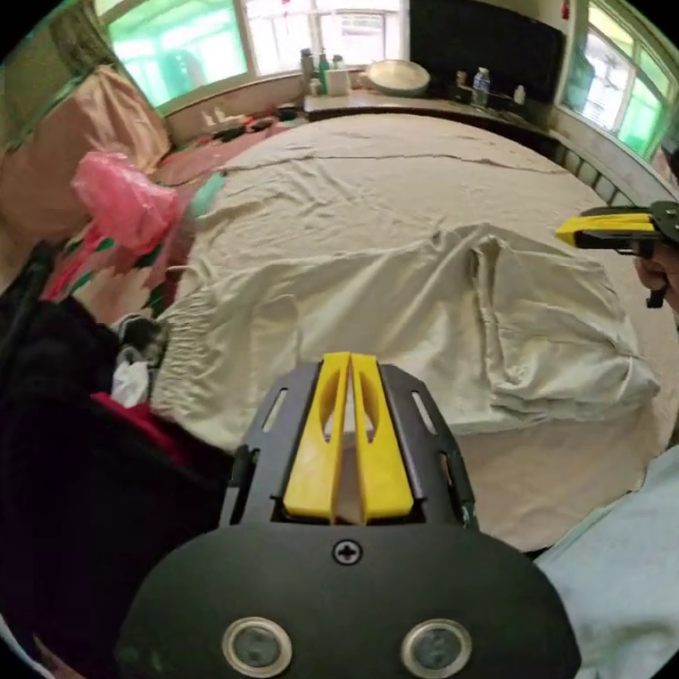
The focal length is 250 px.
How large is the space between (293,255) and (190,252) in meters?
0.214

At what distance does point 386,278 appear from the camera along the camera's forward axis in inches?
12.21

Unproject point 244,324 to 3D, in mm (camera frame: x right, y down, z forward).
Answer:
(-114, -19, 288)

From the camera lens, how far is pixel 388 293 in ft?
1.003

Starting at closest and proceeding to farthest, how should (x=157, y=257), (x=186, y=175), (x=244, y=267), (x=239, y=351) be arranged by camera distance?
(x=239, y=351) < (x=244, y=267) < (x=157, y=257) < (x=186, y=175)

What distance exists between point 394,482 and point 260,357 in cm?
23.4

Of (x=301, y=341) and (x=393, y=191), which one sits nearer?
(x=301, y=341)

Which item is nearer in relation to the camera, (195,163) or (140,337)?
(140,337)

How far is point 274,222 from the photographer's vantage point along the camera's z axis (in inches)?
17.10

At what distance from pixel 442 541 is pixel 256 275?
1.035 feet

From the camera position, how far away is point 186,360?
256mm

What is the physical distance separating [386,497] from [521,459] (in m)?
0.266

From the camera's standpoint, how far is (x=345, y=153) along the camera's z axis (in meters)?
0.576

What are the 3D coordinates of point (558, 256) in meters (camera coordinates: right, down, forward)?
(0.359, -0.146, 0.309)

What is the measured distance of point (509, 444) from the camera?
8.98 inches

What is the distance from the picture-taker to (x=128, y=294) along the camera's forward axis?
0.537 meters

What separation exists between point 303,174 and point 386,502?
25.37 inches

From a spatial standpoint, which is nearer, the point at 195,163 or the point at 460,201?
the point at 460,201

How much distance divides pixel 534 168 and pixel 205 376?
1.078 meters

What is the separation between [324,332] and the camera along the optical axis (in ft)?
0.908

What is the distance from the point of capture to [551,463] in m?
0.207

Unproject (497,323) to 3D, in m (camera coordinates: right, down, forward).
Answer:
(0.197, -0.023, 0.277)

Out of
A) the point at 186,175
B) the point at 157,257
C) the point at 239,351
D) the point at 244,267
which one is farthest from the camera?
the point at 186,175
